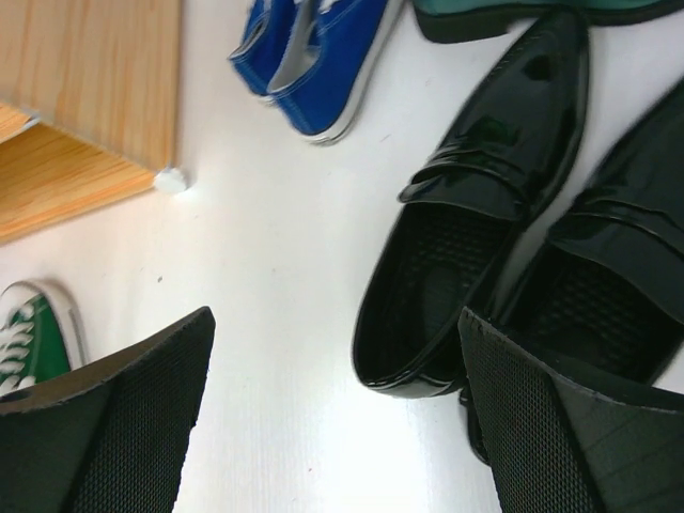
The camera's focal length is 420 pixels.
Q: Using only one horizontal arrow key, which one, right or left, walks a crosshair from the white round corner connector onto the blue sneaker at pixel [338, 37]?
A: Right
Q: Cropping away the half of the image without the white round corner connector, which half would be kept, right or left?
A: Left
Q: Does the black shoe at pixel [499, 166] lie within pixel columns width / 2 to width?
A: Yes
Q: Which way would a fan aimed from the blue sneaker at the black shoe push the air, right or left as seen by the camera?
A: Right
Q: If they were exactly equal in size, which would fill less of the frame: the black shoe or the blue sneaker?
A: The blue sneaker
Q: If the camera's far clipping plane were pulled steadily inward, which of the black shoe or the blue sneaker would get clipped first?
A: The blue sneaker
